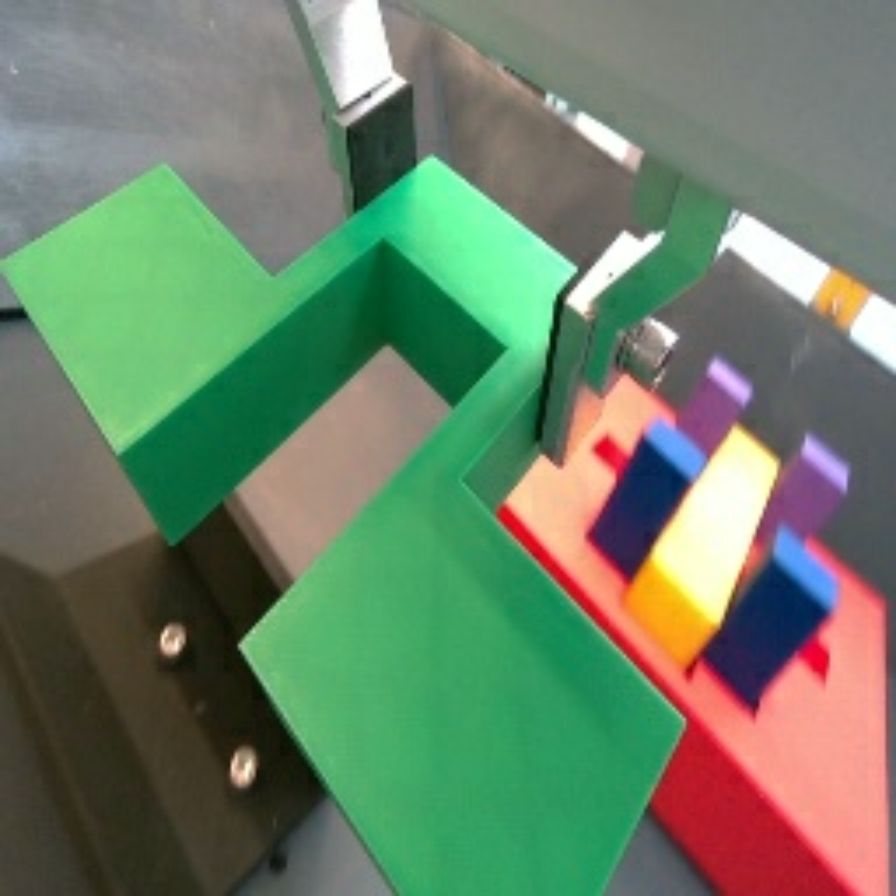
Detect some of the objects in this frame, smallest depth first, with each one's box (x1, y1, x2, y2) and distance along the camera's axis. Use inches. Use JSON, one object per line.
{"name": "red base board", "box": [500, 378, 889, 896], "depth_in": 9.4}
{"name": "blue block", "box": [704, 528, 836, 707], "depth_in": 9.6}
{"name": "yellow block", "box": [626, 427, 777, 668], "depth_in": 10.1}
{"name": "blue block", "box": [588, 420, 707, 578], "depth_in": 10.6}
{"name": "purple block", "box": [756, 434, 850, 542], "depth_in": 13.7}
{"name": "purple block", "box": [676, 357, 752, 455], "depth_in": 14.7}

